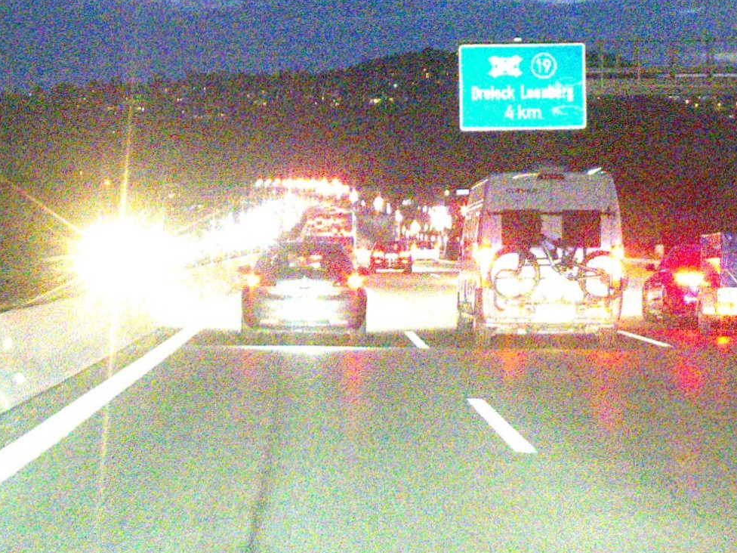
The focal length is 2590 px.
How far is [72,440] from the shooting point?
19.5 metres

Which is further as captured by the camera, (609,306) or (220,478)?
(609,306)

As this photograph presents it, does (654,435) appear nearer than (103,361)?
Yes

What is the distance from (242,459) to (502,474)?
1.99 meters

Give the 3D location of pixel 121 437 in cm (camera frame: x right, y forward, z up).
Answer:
(-189, 1970, -121)

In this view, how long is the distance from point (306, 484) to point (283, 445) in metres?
2.94

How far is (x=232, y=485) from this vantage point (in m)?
16.2

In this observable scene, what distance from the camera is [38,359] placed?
24.4 metres

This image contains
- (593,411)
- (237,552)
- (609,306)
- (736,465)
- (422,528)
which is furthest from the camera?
(609,306)

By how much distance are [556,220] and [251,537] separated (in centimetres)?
2174

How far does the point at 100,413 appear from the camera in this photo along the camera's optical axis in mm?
22556

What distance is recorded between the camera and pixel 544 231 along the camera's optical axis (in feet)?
114

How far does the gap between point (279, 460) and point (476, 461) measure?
1.38m

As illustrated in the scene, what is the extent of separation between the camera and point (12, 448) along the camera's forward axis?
18602 mm

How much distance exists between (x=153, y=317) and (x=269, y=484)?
73.8 ft

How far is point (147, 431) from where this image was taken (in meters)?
20.6

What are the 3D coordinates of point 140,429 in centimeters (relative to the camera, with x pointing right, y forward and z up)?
(-182, 2066, -121)

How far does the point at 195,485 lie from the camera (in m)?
16.1

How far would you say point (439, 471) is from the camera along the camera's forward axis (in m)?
17.4

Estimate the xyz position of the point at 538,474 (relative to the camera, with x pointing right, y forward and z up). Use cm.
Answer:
(113, 1714, -130)

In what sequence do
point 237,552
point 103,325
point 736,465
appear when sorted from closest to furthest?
point 237,552 → point 736,465 → point 103,325

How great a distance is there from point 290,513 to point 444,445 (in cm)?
490

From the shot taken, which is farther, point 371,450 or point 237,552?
point 371,450
